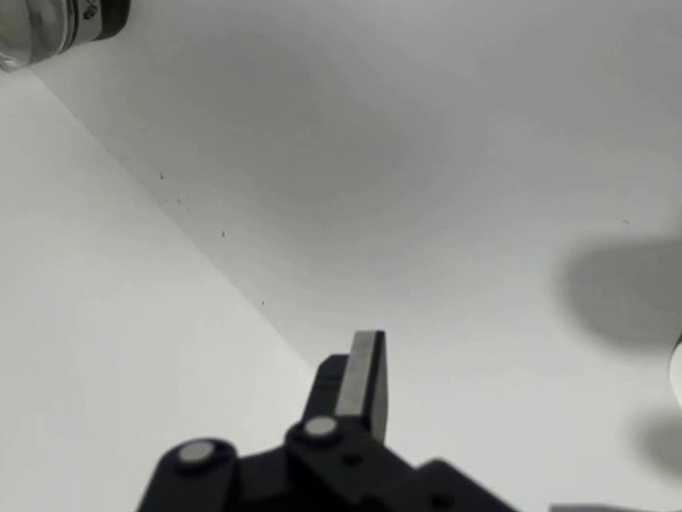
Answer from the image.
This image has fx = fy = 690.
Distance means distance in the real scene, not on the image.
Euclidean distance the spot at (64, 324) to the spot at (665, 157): 21.7 inches
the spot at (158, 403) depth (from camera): 27.0 inches
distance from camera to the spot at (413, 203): 20.9 inches
